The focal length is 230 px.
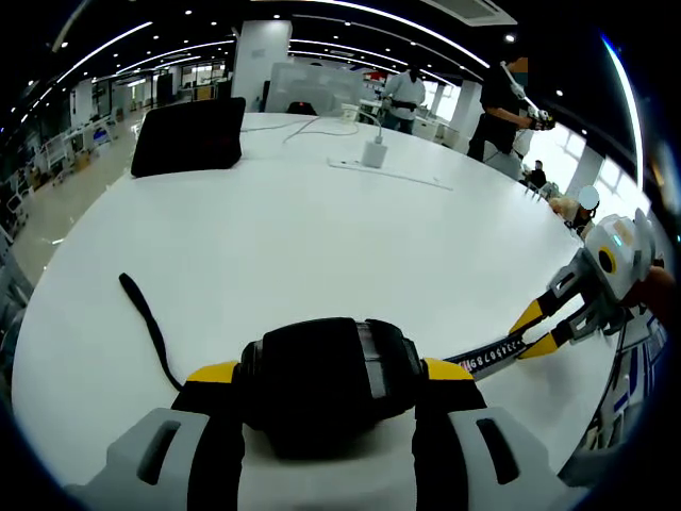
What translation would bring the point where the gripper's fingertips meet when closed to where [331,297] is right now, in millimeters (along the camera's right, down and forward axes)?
(-7, -26, 82)

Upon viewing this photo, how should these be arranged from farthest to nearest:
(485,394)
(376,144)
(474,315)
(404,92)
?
(404,92) > (376,144) > (474,315) > (485,394)

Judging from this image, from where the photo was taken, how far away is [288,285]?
0.20 m

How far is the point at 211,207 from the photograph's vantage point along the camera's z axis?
0.26m

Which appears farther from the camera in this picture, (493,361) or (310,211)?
(310,211)

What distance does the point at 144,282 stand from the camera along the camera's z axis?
0.531 feet

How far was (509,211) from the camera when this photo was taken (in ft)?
1.71

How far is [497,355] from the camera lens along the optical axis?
0.16 meters

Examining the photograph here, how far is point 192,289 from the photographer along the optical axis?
0.567 feet

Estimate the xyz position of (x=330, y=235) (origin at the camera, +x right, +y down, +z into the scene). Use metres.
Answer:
(-0.005, -0.028, 0.257)

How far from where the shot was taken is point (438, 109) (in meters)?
4.77

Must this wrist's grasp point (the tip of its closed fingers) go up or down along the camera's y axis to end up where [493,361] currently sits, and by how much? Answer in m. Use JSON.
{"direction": "down", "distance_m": 0.036}

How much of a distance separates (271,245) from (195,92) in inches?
233.11

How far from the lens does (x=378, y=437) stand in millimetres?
119

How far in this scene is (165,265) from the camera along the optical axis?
0.18 m

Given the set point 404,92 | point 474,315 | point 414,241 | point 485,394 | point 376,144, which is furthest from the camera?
point 404,92

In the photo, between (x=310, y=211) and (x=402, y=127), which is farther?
(x=402, y=127)

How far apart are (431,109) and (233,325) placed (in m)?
6.90

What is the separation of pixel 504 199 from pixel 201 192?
867mm

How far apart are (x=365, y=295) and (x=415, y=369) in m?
0.12

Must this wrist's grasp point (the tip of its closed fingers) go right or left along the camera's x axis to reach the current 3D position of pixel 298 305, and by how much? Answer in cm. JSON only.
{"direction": "left", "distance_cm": 3.4}

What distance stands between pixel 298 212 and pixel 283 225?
0.03 metres

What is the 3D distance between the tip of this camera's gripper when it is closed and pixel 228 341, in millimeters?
91

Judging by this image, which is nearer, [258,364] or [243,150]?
[258,364]

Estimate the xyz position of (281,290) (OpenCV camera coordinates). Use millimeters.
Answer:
(-47, 26, 193)

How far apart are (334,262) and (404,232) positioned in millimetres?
121

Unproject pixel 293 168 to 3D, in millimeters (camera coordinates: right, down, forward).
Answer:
(-75, -164, 375)
